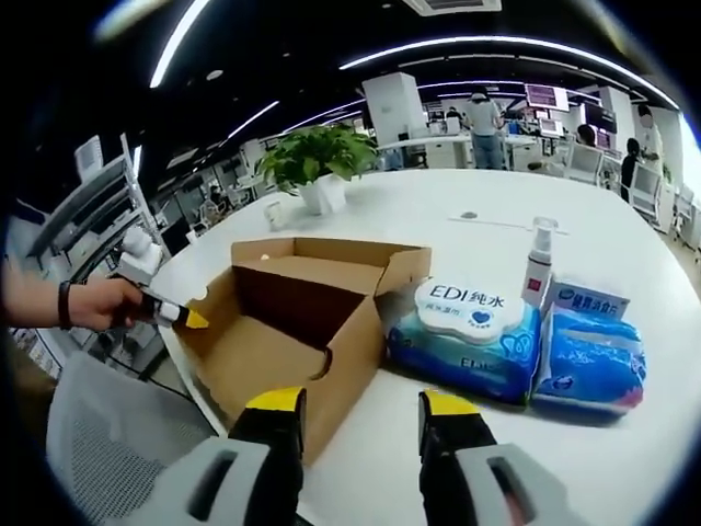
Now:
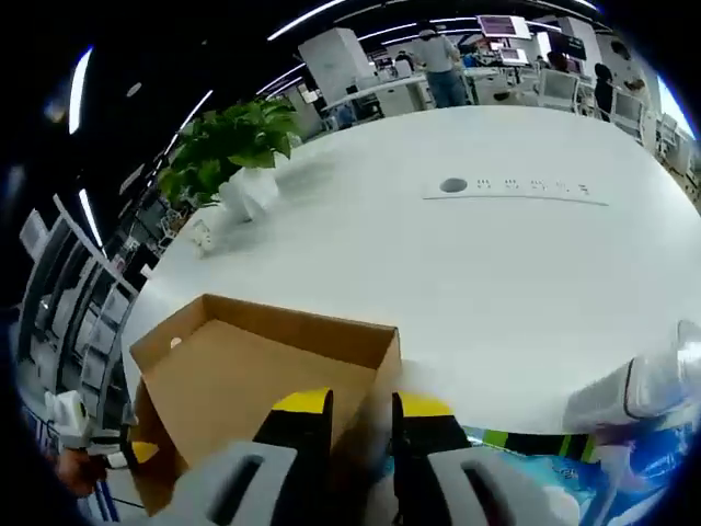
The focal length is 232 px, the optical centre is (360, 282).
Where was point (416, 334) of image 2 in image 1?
[437, 268]
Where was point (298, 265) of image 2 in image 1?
[365, 239]
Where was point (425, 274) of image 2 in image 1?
[444, 248]
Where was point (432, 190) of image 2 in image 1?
[454, 215]
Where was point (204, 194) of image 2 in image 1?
[288, 185]
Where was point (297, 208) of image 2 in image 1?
[362, 213]
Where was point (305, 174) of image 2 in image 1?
[366, 195]
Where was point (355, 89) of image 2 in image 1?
[406, 137]
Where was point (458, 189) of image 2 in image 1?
[473, 217]
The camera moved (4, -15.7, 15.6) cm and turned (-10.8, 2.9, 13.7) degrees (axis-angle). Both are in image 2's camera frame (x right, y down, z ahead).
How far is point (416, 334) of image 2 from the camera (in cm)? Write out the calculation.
Match in image 1: (437, 268)
Lens distortion: small
With the camera's turn undone = (437, 268) rotated by (10.8, -2.9, -13.7) degrees = (416, 207)
Shift in y = 207 - 334 = -127 px
Pixels from centre = 207 - 282 = -75 px
Depth = (focal length × move down - pixels from centre × move ahead) / shift = (232 × (-15.7) - (-75) × 15.6) / (-127) = (-3642.4 - (-1170)) / (-127) = -2472.4 / (-127) = 19.5 cm
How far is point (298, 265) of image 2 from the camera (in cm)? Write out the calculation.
Match in image 1: (365, 239)
Lens distortion: small
With the camera's turn undone = (365, 239) rotated by (10.8, -2.9, -13.7) degrees = (337, 193)
Shift in y = 193 - 265 = -72 px
Pixels from centre = 193 - 282 = -89 px
Depth = (focal length × move down - pixels from centre × move ahead) / shift = (232 × (-15.7) - (-89) × 15.6) / (-72) = (-3642.4 - (-1388.4)) / (-72) = -2254 / (-72) = 31.3 cm
